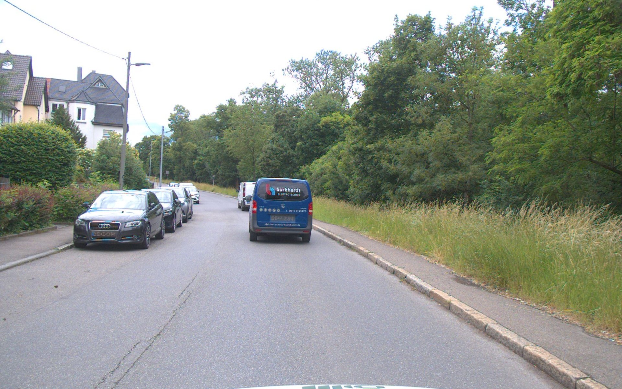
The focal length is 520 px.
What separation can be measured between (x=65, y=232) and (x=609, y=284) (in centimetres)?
1476

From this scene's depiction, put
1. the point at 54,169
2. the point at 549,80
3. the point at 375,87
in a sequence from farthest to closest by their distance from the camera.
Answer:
the point at 375,87, the point at 54,169, the point at 549,80

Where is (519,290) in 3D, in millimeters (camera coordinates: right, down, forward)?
(3064, 1428, 7867)

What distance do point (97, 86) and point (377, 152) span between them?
6471 centimetres

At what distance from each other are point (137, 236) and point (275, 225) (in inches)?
148

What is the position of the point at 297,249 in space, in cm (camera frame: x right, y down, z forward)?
(-50, 150, 1427)

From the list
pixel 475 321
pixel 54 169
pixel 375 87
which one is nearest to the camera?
pixel 475 321

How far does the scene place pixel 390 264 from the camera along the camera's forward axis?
10.6 m

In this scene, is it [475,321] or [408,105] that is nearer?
[475,321]

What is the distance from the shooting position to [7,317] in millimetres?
6410

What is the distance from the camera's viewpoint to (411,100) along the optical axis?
87.1 ft

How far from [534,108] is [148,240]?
12.0 m

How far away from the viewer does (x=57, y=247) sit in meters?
12.6

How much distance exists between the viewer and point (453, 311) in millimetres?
6962

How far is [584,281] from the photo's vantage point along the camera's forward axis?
688 cm

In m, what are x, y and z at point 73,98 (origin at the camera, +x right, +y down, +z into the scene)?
(-36.20, -13.26, 78.07)

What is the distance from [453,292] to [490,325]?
183 centimetres

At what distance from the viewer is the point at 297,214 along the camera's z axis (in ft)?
48.8

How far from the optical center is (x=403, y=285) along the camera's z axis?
8.87 m

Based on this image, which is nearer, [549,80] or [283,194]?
[549,80]

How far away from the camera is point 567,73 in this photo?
11286 millimetres

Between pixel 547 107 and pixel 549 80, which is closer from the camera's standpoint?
pixel 549 80

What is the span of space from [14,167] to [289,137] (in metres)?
45.5
